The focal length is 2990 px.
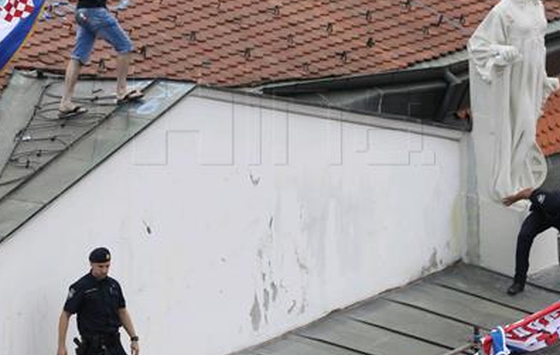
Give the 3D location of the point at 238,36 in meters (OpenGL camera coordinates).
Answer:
(-0.47, 1.60, -33.88)

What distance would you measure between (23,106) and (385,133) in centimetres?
453

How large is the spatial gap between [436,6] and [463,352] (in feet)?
21.6

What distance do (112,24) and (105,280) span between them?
369 centimetres

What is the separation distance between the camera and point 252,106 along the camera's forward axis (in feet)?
102

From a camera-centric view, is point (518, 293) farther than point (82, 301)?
Yes

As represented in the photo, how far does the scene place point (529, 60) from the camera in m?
33.7

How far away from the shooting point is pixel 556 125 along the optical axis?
118ft

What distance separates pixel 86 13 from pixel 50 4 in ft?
11.0

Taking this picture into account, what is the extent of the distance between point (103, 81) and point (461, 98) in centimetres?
508

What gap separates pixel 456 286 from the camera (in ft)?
111

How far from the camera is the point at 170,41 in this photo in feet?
109

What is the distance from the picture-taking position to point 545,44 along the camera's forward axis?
35203 millimetres

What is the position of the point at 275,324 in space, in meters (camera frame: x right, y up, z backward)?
(-0.05, -1.56, -31.71)

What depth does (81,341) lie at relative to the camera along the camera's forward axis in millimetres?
27903

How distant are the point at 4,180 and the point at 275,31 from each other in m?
6.01

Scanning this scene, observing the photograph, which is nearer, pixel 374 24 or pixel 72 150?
pixel 72 150

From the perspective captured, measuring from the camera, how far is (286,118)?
3181 centimetres

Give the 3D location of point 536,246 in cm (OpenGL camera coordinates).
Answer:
(297, -80, -3475)

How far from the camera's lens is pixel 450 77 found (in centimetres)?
3408
